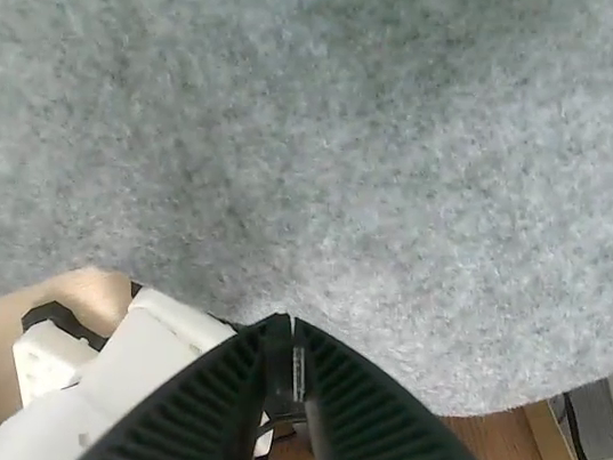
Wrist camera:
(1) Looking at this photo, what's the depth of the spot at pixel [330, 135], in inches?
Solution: 6.9 inches
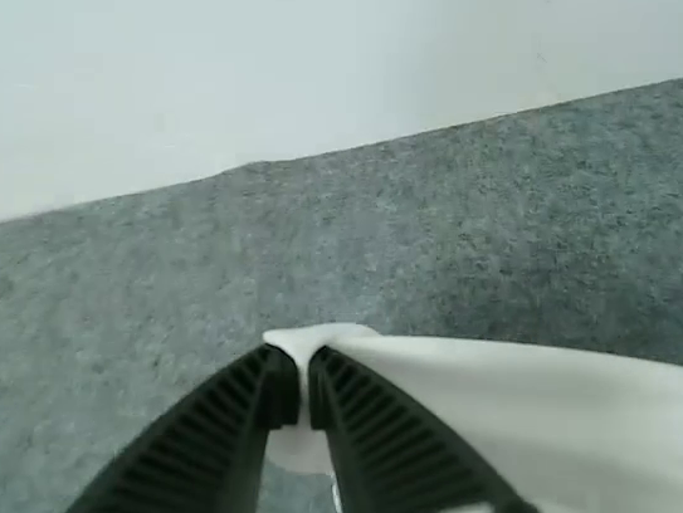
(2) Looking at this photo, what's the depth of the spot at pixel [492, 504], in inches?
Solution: 3.1 inches
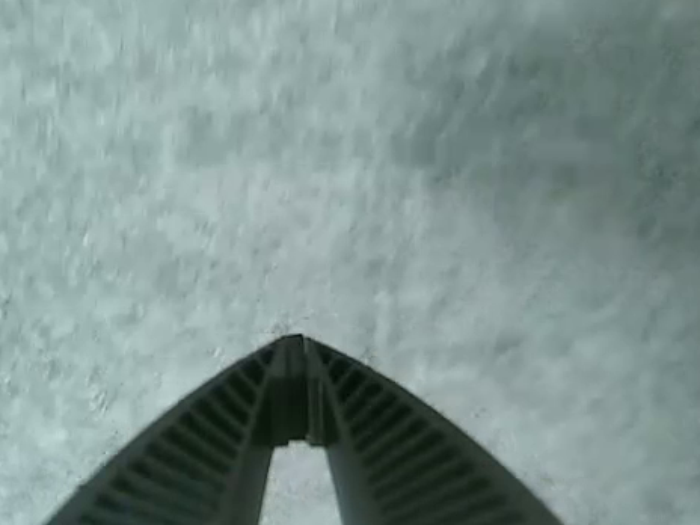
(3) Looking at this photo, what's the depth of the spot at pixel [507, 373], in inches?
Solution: 8.2 inches
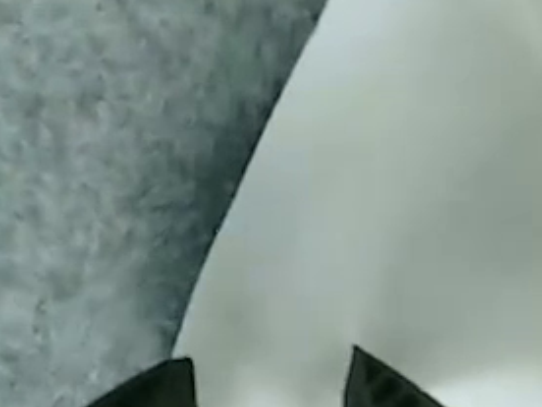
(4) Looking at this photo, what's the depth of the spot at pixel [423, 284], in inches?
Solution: 4.7 inches
